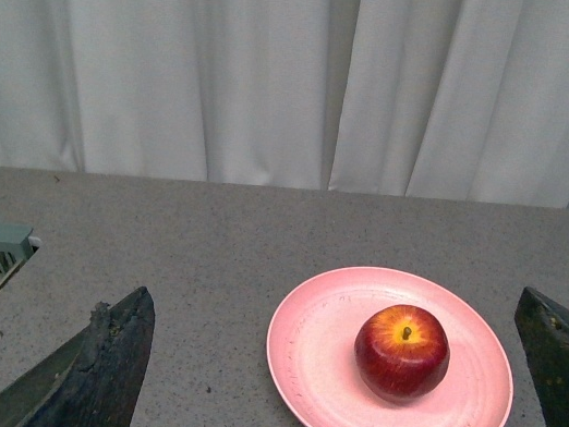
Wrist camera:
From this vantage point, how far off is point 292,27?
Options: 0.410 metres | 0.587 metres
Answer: 0.587 metres
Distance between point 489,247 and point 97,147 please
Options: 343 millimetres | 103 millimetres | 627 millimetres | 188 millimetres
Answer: 627 millimetres
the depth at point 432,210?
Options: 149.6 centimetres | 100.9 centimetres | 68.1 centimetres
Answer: 68.1 centimetres
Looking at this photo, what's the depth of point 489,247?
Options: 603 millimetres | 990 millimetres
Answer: 603 millimetres
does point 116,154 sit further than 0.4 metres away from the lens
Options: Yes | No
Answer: Yes
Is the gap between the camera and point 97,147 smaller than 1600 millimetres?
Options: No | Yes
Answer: Yes
